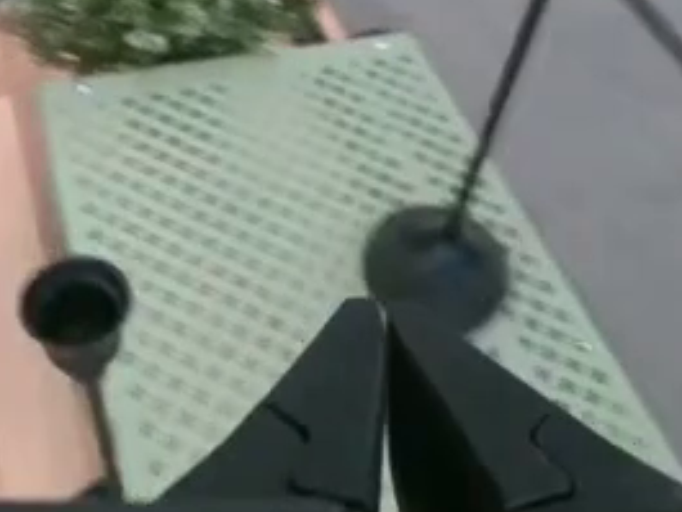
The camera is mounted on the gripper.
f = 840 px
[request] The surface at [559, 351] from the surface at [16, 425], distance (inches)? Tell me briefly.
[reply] Between the surface at [559, 351] and the surface at [16, 425], the distance is 11.4 inches.
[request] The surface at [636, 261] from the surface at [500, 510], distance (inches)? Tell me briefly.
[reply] Between the surface at [636, 261] and the surface at [500, 510], the distance is 68.4 inches.
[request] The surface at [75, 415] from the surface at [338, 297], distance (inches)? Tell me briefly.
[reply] Between the surface at [75, 415] and the surface at [338, 297], the distance is 7.3 inches.
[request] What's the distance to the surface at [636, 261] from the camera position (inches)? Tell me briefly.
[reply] The camera is separated from the surface at [636, 261] by 67.0 inches.
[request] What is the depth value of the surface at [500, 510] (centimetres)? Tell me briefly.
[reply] The surface at [500, 510] lies at roughly 6.4 centimetres from the camera.
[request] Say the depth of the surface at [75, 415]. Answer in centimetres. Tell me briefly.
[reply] Looking through the camera, the surface at [75, 415] is about 46.6 centimetres away.
